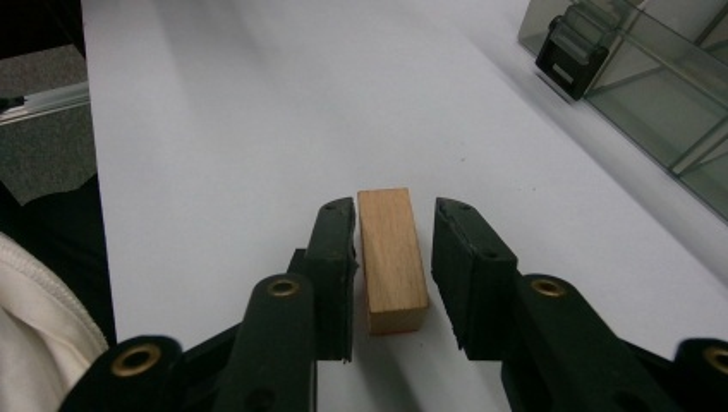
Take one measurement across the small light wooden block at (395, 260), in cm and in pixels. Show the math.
Real size ≈ 1.3 cm
Edges: (365, 263), (419, 258)
Size in pixels = √((419 - 365)² + (263 - 258)²) = 54 px
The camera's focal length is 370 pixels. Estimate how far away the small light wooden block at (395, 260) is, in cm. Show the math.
Depth = focal length × real size / size in pixels = 370 × 1.3 / 54 = 8.9 cm
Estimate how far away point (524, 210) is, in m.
0.134
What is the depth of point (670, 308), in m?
0.115
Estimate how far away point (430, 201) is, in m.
0.136
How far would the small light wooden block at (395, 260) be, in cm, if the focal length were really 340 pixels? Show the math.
Depth = focal length × real size / size in pixels = 340 × 1.3 / 54 = 8.2 cm
